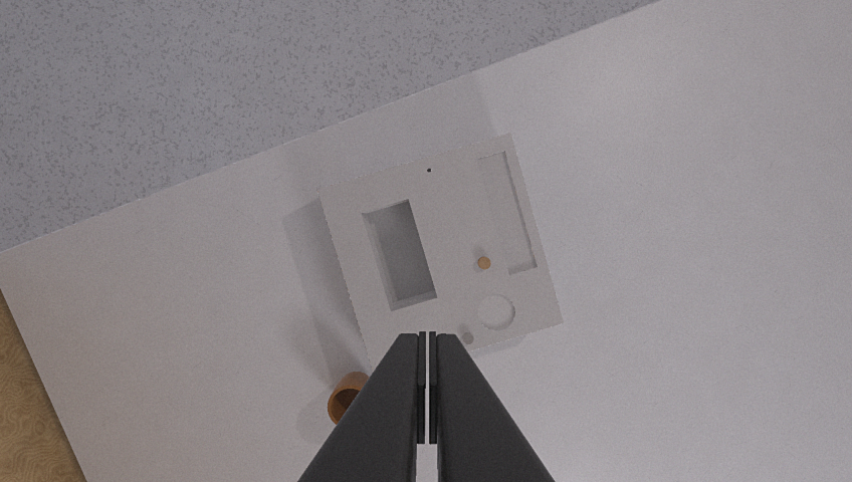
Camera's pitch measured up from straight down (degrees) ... 3 degrees
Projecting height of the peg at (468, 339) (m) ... 0.006m
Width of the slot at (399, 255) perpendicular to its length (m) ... 0.052m
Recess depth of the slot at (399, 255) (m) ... 0.049m
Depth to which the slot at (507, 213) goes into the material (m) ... 0.004m
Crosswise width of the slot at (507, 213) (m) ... 0.031m
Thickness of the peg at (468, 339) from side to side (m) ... 0.011m
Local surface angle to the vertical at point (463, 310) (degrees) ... 90 degrees
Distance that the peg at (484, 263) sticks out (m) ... 0.007m
